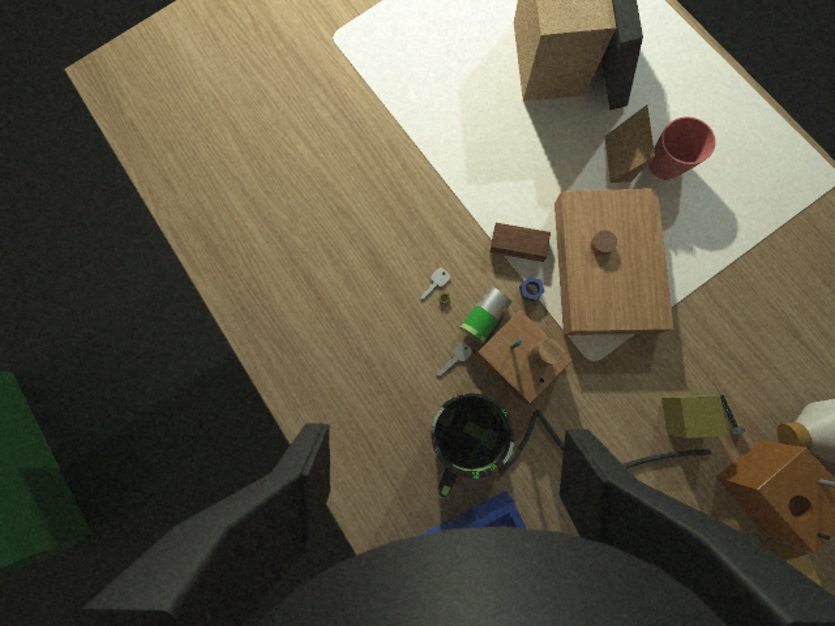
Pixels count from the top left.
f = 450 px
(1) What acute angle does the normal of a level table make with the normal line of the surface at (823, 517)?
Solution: around 0 degrees
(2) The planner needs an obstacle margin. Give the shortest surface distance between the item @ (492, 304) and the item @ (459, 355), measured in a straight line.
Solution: around 10 mm
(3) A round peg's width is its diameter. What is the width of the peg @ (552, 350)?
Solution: around 25 mm
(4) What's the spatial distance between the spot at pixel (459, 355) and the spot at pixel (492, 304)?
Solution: around 74 mm
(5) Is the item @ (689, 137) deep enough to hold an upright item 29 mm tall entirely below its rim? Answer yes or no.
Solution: yes
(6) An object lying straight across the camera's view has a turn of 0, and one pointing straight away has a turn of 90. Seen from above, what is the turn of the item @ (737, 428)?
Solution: around 71 degrees
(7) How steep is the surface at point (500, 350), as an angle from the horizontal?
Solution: around 0 degrees
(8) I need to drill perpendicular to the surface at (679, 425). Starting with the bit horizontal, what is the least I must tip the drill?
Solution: around 2 degrees
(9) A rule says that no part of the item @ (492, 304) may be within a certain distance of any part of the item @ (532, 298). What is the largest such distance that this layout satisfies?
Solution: around 17 mm
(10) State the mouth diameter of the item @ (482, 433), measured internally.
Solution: around 75 mm
